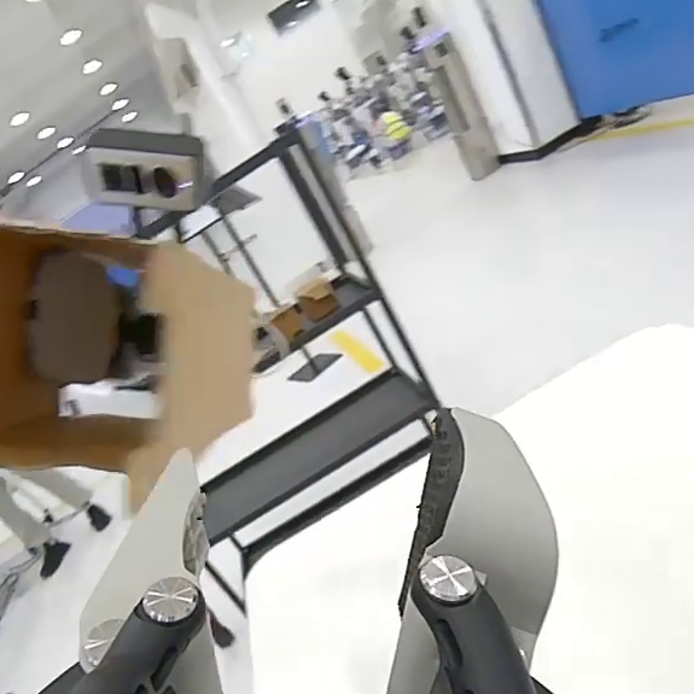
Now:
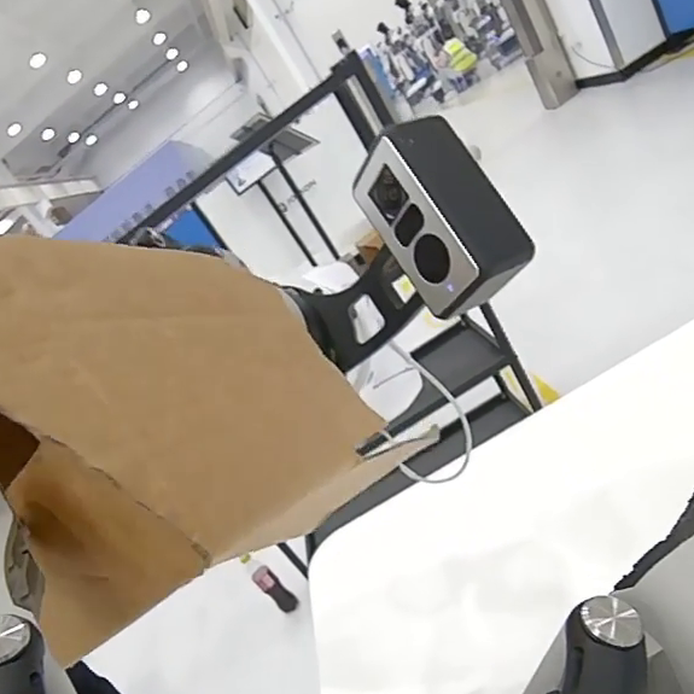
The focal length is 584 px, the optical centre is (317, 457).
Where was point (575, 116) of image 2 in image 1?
[496, 188]
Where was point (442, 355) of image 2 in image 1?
[373, 398]
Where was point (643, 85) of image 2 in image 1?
[557, 163]
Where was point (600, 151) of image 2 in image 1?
[521, 218]
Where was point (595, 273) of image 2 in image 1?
[515, 327]
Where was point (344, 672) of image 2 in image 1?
[274, 672]
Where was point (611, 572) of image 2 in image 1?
hidden
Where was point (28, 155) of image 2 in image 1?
out of view
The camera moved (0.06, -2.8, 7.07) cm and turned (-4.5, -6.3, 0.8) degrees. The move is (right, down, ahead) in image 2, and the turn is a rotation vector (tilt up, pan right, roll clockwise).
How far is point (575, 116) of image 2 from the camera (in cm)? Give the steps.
Same point in image 1: (496, 188)
Lens distortion: too large to triangulate
Depth ~ 402.3 cm
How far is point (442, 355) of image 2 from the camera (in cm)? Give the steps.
Same point in image 1: (373, 398)
Lens distortion: small
Corrected for the turn = (373, 398) rotated by (4.5, 6.3, -0.8) degrees = (439, 348)
Parallax in y = 348 - 355 = -7 px, too small to triangulate
Depth ~ 153.3 cm
